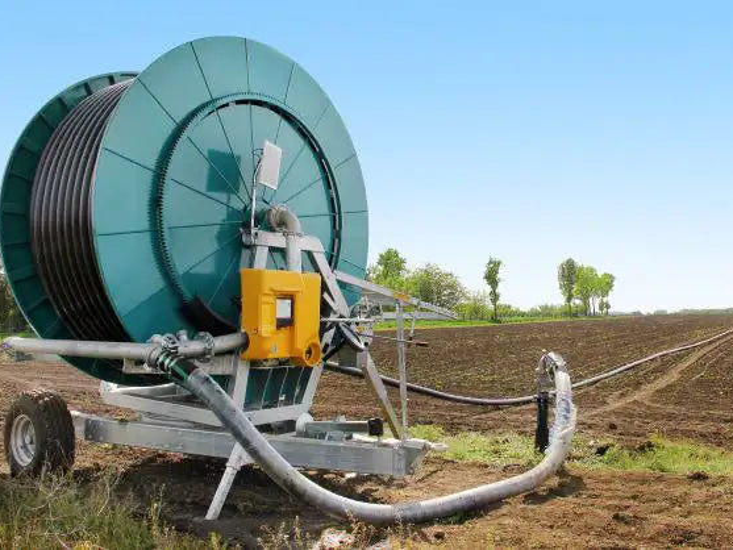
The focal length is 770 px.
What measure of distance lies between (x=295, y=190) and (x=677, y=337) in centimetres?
4050

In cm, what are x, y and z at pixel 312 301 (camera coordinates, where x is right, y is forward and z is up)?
(-48, 689, -24)

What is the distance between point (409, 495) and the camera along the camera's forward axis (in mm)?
6871

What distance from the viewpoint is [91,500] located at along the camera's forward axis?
593 centimetres

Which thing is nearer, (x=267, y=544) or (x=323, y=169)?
(x=267, y=544)

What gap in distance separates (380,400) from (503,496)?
6.39ft

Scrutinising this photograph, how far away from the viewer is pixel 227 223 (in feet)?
23.1

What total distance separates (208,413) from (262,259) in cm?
144

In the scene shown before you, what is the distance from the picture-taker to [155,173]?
659cm

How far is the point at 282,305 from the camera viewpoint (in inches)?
261

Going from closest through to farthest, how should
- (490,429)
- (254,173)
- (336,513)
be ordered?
(336,513), (254,173), (490,429)

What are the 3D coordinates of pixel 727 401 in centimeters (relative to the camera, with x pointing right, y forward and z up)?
(693, 1459, -244)

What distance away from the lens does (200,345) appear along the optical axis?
6.12m

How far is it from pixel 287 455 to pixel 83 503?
170 centimetres

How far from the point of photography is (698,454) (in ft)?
29.2

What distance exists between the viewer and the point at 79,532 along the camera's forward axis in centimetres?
554

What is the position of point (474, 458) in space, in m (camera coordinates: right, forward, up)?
(1.20, 8.49, -2.04)

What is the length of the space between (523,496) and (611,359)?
20.8 m

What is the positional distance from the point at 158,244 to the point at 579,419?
8.10 meters

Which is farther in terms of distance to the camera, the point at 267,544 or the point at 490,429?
the point at 490,429

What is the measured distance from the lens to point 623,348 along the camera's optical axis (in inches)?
1316

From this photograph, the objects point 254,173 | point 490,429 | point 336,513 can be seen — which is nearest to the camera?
point 336,513
